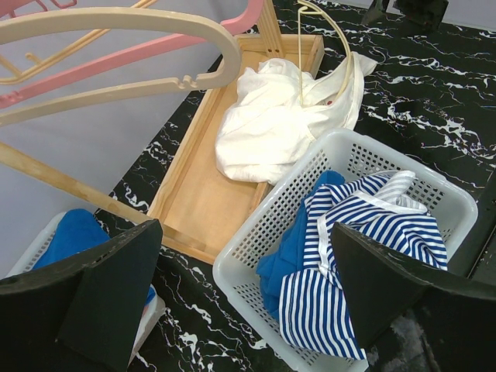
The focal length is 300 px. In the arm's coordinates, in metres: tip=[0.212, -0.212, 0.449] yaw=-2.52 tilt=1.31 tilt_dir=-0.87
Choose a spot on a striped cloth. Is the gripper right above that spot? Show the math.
Striped cloth: pixel (314, 317)
Where the gripper would land: (312, 292)
Offset right in the picture ≈ 0.000 m
Offset up in the picture ≈ -0.031 m
Picture right, in the arm's axes = (cos(yaw), sin(yaw)) = (cos(-2.52), sin(-2.52)) = (-0.813, -0.582)
Picture up, in the arm's axes = (-sin(yaw), cos(yaw)) = (0.582, -0.813)
Move = offset right × picture right + offset up × picture up = 0.000 × (-0.813, -0.582) + (-0.031) × (0.582, -0.813) = (-0.018, 0.025) m
New position = tip + move = (0.212, -0.212) + (-0.018, 0.025) = (0.194, -0.187) m
Length of the move = √((-0.018)² + 0.025²) = 0.031 m
Lined up (within 0.02 m)? 0.031 ≥ 0.02, so no
